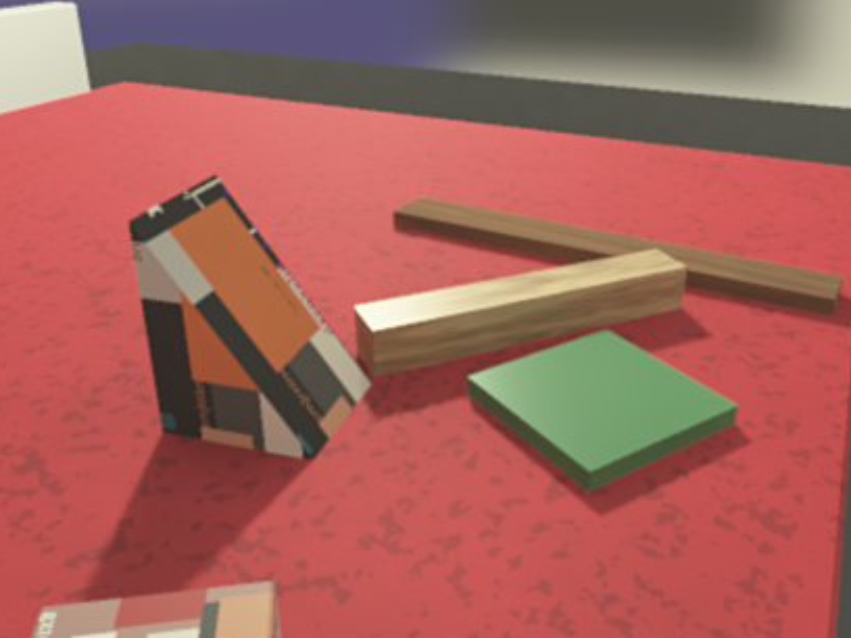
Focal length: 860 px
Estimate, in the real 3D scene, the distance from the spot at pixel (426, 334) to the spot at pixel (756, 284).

6 inches

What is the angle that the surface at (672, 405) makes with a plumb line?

90 degrees

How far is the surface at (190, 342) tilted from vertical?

0 degrees

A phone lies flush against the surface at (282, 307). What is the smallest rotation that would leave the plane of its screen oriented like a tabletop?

54 degrees

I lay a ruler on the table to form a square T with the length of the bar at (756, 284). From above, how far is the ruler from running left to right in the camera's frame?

58 degrees

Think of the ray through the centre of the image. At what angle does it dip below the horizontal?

27 degrees

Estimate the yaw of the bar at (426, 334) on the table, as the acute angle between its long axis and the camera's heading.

68 degrees

